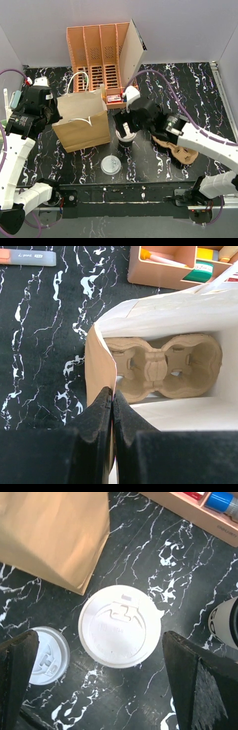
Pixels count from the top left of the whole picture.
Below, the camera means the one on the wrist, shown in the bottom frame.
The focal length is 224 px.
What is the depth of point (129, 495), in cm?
36.2
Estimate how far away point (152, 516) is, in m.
0.358
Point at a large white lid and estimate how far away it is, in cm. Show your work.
Pixel: (119, 625)
Opposite edges: (100, 663), (138, 589)
Size in the image = sqrt((138 - 100)^2 + (663 - 589)^2) = 83 px
Real size ≈ 8.7 cm
Depth = focal length * real size / size in the image = 224 * 8.7 / 83 = 23.5 cm
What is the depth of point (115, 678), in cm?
34.6
